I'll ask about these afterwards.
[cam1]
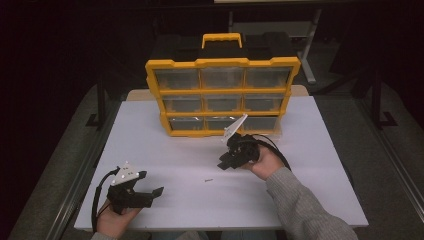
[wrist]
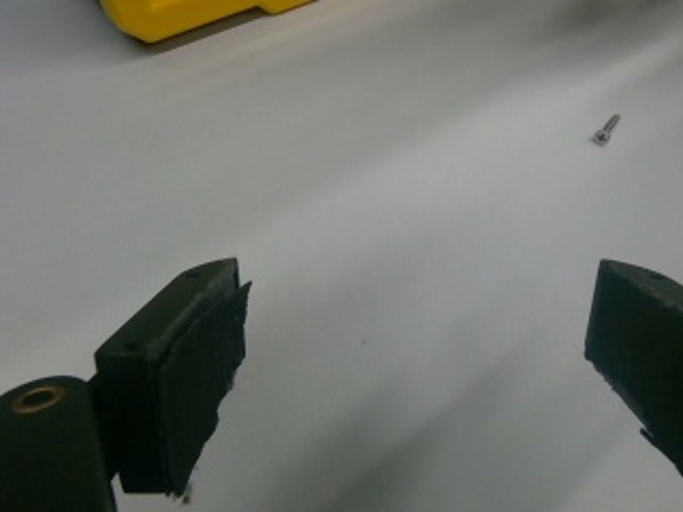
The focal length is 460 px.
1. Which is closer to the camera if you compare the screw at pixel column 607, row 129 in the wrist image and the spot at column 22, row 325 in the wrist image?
The spot at column 22, row 325 in the wrist image.
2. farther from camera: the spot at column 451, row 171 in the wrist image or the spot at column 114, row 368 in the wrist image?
The spot at column 451, row 171 in the wrist image.
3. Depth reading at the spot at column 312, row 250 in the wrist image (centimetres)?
About 18 centimetres.
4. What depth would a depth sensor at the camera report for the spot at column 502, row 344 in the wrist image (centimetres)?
About 16 centimetres.
